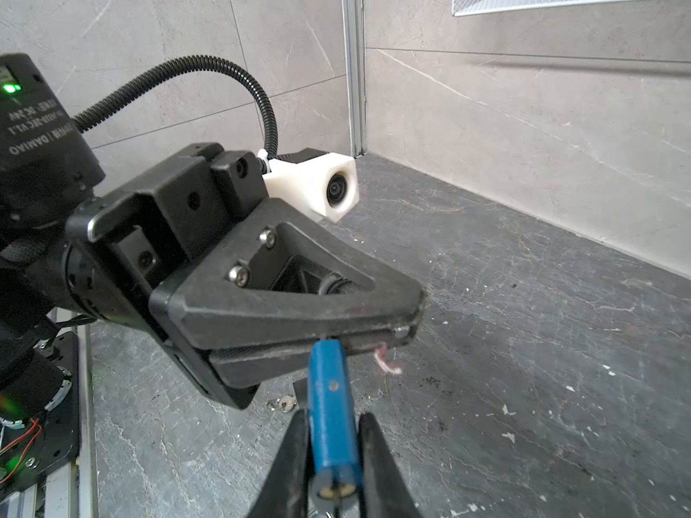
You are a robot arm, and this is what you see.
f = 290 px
Prompt: Please determine how far apart the spot at pixel [19, 28] and the spot at pixel [675, 208] are. (Unit: cm) Tell me briefly.
Response: Close to 96.2 centimeters.

Prompt: Please determine how far apart the spot at pixel [155, 267] and the spot at pixel [503, 408] are. (Unit: cm) Tell me briefly.
Response: Close to 34.3 centimeters.

Prompt: Please determine how far apart the spot at pixel [226, 102] and the spot at pixel [296, 104] are. (Unit: cm) Tell me briefly.
Response: Close to 17.2 centimeters.

Prompt: Depth reading at the spot at pixel [19, 28] in cm? Tell me briefly.
Response: I'd say 40.4 centimeters.

